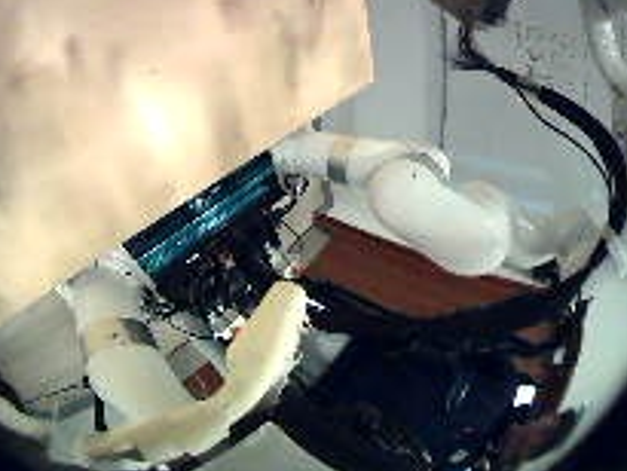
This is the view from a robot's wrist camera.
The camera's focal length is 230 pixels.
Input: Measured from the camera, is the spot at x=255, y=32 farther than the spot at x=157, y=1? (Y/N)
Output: Y
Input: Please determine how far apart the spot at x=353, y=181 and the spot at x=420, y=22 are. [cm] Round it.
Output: In the real scene, the spot at x=353, y=181 and the spot at x=420, y=22 are separated by 92 cm, point to point.
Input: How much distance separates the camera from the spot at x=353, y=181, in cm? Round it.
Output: Looking through the camera, the spot at x=353, y=181 is about 40 cm away.
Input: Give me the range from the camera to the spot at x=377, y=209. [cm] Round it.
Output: In this image, the depth of the spot at x=377, y=209 is roughly 31 cm.
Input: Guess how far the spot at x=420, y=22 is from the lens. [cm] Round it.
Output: The estimated depth of the spot at x=420, y=22 from the camera is 67 cm.
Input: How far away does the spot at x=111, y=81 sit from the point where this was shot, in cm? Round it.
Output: The picture puts the spot at x=111, y=81 at a depth of 16 cm.
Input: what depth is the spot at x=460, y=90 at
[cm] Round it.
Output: Looking through the camera, the spot at x=460, y=90 is about 81 cm away.
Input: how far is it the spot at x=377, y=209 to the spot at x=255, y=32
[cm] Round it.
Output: A string stretched from the spot at x=377, y=209 to the spot at x=255, y=32 would measure 33 cm.
